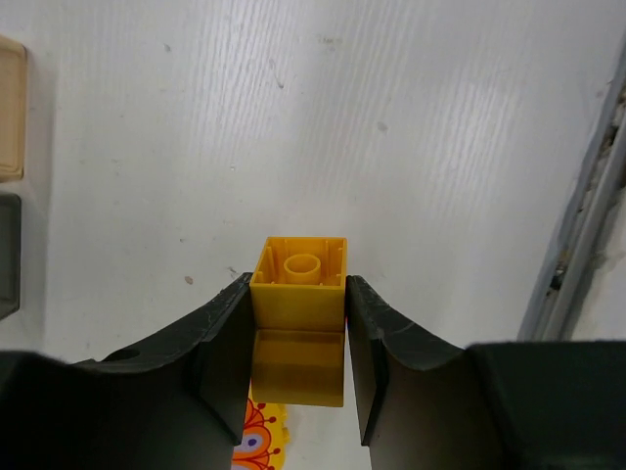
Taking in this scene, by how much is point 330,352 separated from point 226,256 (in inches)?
4.44

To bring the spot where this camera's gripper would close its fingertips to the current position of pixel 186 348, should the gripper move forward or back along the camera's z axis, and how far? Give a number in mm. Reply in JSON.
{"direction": "back", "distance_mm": 71}

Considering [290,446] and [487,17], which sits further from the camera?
[290,446]

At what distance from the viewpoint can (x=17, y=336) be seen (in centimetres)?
23.5

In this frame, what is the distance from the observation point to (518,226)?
8.90 inches

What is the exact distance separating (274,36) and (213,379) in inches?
7.21

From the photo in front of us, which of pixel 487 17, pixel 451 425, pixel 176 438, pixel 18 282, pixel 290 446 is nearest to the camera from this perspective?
pixel 451 425

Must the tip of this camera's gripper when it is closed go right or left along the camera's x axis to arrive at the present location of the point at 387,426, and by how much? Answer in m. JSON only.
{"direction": "right", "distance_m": 0.017}

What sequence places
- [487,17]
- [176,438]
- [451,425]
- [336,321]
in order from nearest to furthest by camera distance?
[451,425] < [176,438] < [336,321] < [487,17]

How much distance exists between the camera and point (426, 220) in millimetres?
224

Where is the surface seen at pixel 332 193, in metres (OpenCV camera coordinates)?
(0.009, -0.027, 0.220)

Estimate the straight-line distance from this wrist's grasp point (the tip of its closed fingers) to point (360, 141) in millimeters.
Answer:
101

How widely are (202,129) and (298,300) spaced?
12.8 cm

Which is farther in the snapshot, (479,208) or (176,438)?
(479,208)

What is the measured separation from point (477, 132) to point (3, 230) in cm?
26.8

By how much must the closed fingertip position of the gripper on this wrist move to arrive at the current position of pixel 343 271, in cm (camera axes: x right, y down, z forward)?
(1.6, -0.5, -1.0)

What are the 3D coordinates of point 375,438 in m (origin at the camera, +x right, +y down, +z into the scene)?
(0.011, 0.037, 0.071)

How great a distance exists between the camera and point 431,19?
202mm

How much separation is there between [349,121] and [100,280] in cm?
17.4

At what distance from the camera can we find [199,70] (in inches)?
8.07

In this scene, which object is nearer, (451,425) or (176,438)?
(451,425)

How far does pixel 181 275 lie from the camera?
228 millimetres

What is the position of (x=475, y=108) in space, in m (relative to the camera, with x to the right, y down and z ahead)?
(0.089, -0.074, 0.212)

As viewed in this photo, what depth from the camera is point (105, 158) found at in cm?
21.4

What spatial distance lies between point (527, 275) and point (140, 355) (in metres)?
0.23

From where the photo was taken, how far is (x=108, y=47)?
202 millimetres

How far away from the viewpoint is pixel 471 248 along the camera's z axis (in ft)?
0.75
